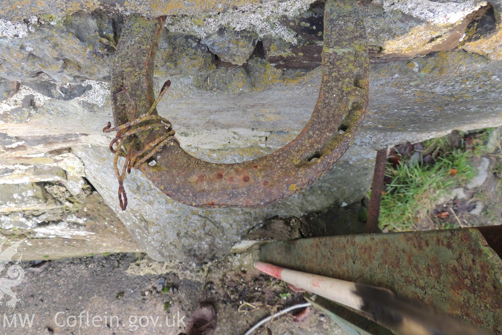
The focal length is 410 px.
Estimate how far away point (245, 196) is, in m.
0.22
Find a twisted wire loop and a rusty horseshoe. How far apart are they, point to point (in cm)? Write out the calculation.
Twisted wire loop: at (129, 143), depth ≈ 23.6 cm
Rusty horseshoe: at (258, 172), depth ≈ 21.7 cm
Difference across the image ≈ 7.4 cm
Depth difference = 23.6 − 21.7 = 1.9 cm
Straight-line distance = √(difference across the image² + depth difference²) = √(7.4² + 1.9²) = 7.6 cm
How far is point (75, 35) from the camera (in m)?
0.30
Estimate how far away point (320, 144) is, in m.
0.22
